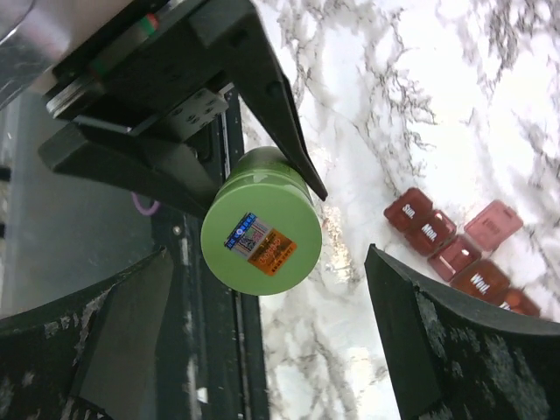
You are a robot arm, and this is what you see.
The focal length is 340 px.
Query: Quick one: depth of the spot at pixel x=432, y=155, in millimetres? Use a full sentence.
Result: Seen from the camera, the spot at pixel x=432, y=155 lies at a depth of 338 mm.
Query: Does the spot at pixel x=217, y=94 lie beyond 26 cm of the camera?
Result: No.
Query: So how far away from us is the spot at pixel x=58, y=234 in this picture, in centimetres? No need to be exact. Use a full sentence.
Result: The camera is separated from the spot at pixel x=58, y=234 by 58 cm.
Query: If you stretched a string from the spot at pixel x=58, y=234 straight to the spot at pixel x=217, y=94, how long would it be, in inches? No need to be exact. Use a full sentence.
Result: The Euclidean distance from the spot at pixel x=58, y=234 to the spot at pixel x=217, y=94 measures 21 in.
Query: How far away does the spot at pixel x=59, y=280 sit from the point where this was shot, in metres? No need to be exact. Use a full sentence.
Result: Measured from the camera, the spot at pixel x=59, y=280 is 0.56 m away.
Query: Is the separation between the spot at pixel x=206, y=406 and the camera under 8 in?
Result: No.
